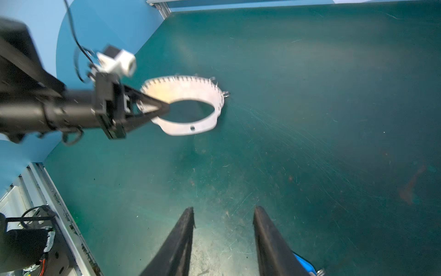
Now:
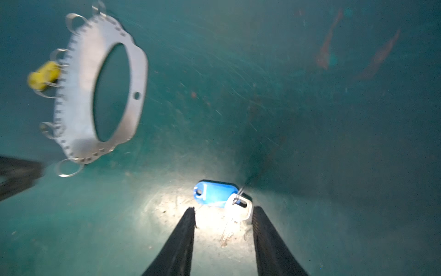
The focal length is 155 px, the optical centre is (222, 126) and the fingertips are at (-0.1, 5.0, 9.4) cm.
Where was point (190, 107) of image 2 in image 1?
[286, 186]
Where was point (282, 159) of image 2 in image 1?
[361, 264]
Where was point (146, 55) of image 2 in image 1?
[261, 139]
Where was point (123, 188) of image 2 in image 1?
[221, 222]
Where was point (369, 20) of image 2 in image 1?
out of view
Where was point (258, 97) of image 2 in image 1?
[343, 201]
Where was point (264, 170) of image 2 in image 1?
[341, 265]
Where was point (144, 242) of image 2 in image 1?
out of view
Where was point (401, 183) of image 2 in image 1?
out of view
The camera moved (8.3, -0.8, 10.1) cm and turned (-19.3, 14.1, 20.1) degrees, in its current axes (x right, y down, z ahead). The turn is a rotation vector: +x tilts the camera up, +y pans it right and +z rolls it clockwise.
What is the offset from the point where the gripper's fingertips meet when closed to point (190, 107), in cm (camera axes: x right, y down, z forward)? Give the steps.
In image 1: (286, 186)
Lens distortion: small
Without the rotation = (286, 186) rotated by (19.3, -14.1, -20.1) degrees = (249, 114)
Parallax in x = 249 - 190 = 59 px
Pixels from centre = 249 - 222 = 27 px
Depth = (focal length * move right - pixels from centre * move ahead) / parallax = (155 * 8.3 - 27 * 10.1) / 59 = (1286.5 - 272.7) / 59 = 1013.8 / 59 = 17.2 cm
Right of the camera: about -3.5 cm
Down from the camera: about -1.9 cm
Offset = (right, down, depth) - fingertips = (-3.5, -1.9, 17.2) - (-0.1, 5.0, 9.4) = (-3.4, -6.9, 7.8) cm
Would closing now pinch that exact spot? no
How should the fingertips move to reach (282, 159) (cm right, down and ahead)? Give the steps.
In image 1: (361, 264)
Lens distortion: small
Without the rotation = (361, 264) rotated by (19.3, -14.1, -20.1) degrees = (309, 145)
Parallax in x = 309 - 282 = 27 px
Pixels from centre = 309 - 222 = 87 px
Depth = (focal length * move right - pixels from centre * move ahead) / parallax = (155 * 8.3 - 87 * 10.1) / 27 = (1286.5 - 878.7) / 27 = 407.8 / 27 = 15.1 cm
Right of the camera = (x - centre x) * depth / focal length = (282 - 222) * 15.1 / 155 = 5.8 cm
Down from the camera = (y - centre y) * depth / focal length = (159 - 126) * 15.1 / 155 = 3.2 cm
Offset = (right, down, depth) - fingertips = (5.8, 3.2, 15.1) - (-0.1, 5.0, 9.4) = (5.9, -1.8, 5.7) cm
Would closing now pinch that exact spot? no
